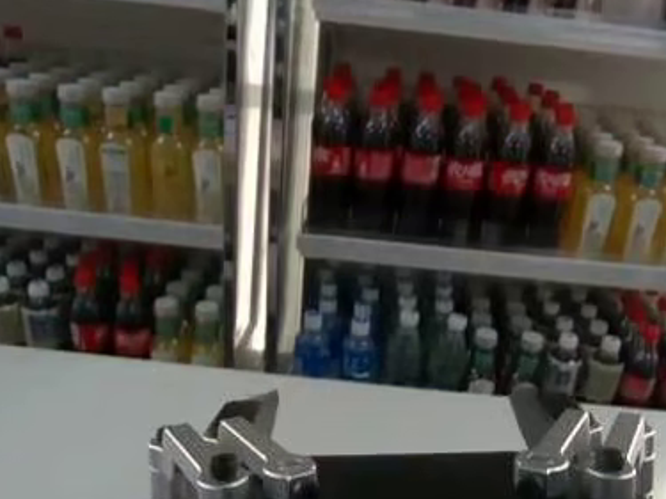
The distance from the camera to the surface at column 514, row 352 is 99cm.
Depth-wise, the surface at column 96, row 43 exceeds the surface at column 579, row 45 by 41cm.
Looking through the camera, the surface at column 153, row 329 is about 106cm away.
From the lens, the surface at column 70, row 157 is about 97cm away.
Between the surface at column 153, row 329 and the surface at column 348, row 258, the distance is 38cm.
The estimated distance from the surface at column 318, row 201 to the surface at column 70, row 157 is 40cm.
